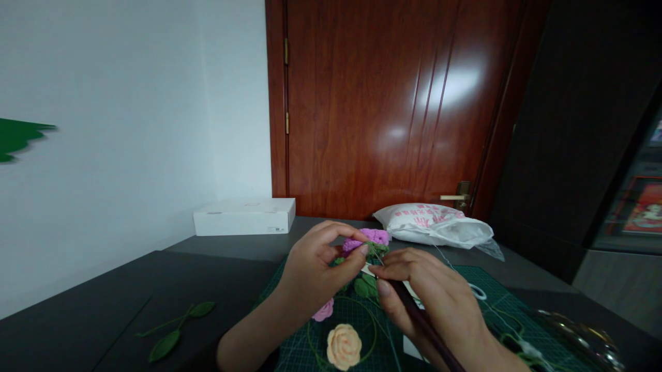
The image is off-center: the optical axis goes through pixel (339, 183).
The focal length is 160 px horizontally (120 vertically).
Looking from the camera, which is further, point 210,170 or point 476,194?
point 210,170

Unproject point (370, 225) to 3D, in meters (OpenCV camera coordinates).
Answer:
(0.173, 0.315, 0.923)

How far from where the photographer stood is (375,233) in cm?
20.7

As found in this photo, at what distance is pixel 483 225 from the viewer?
0.527 meters

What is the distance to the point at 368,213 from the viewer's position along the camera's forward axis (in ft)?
2.874

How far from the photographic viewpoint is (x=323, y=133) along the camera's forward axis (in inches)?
31.51

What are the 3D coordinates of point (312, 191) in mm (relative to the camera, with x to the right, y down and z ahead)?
(-147, 61, 882)

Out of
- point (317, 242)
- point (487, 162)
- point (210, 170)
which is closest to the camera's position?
point (317, 242)

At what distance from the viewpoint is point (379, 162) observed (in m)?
0.807

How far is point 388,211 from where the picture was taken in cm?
67.2

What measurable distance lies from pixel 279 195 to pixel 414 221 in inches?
27.18

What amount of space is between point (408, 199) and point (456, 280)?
29.01 inches

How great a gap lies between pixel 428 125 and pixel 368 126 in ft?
0.879

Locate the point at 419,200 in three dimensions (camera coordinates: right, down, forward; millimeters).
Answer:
(406, 114, 826)

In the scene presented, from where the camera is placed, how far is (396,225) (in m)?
0.538

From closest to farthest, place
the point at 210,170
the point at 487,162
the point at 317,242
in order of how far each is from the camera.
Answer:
the point at 317,242 < the point at 487,162 < the point at 210,170

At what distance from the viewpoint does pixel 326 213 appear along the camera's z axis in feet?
2.981

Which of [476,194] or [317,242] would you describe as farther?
[476,194]

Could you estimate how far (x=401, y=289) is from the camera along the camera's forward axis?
0.143 meters

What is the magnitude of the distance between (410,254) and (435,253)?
1.976 feet

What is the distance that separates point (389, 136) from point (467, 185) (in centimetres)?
47.9

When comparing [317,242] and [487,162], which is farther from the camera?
[487,162]

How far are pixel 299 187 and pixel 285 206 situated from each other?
201 millimetres
